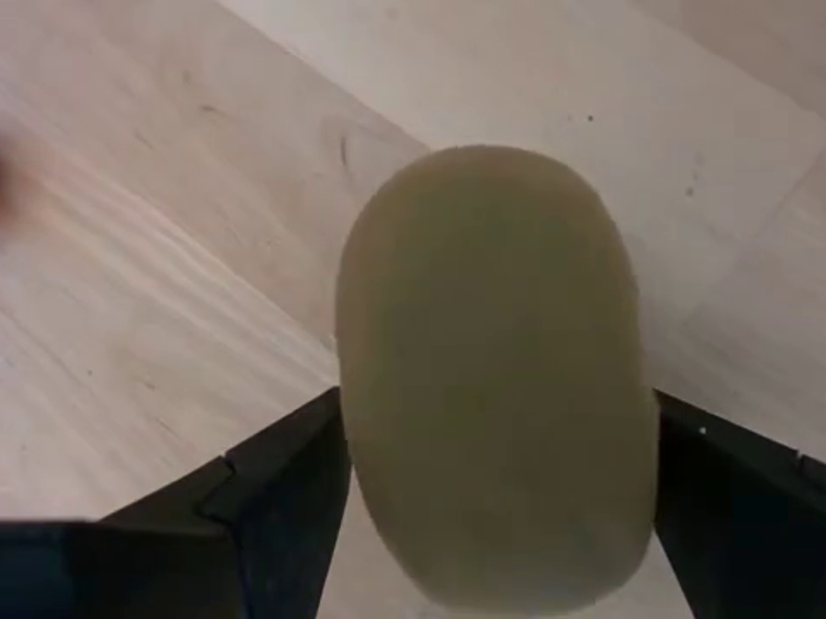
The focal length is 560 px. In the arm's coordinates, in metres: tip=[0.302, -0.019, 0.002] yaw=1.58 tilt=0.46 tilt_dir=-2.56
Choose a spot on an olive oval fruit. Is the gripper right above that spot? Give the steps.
Olive oval fruit: at (493, 372)
Where the gripper would land: (487, 409)
Error right in the image ≈ 0.006 m
Error up in the image ≈ 0.009 m
Image right, in the arm's axes = (cos(yaw), sin(yaw)) = (cos(1.58), sin(1.58)) = (-0.009, 1.000)
Image up, in the arm's axes = (-sin(yaw), cos(yaw)) = (-1.000, -0.009)
Move = error right × image right + error up × image up = 0.006 × (-0.009, 1.000) + 0.009 × (-1.000, -0.009) = (-0.009, 0.006) m
Target = tip + move = (0.302, -0.019) + (-0.009, 0.006) = (0.293, -0.013) m
Distance to move = √((-0.009)² + 0.006²) = 0.011 m
Lined up (within 0.02 m)? 0.011 < 0.02, so yes
